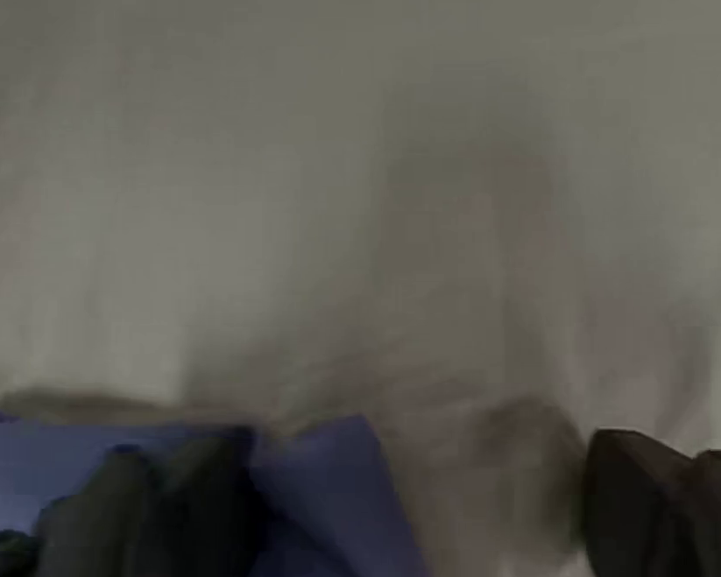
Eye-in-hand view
Query: Range to pixel (82, 121)? Tell me briefly.
Result: About 15.1 centimetres from the camera.
Query: Depth to pixel (584, 386), please. Answer in a sentence.
Result: It's roughly 11.2 centimetres from the lens.
Query: I need to know: is pixel (662, 335) over 4 centimetres from the camera? Answer yes or no.
Result: yes
Query: Estimate the camera's range to pixel (360, 323). Tell me briefly.
Result: Somewhere near 12.3 centimetres.
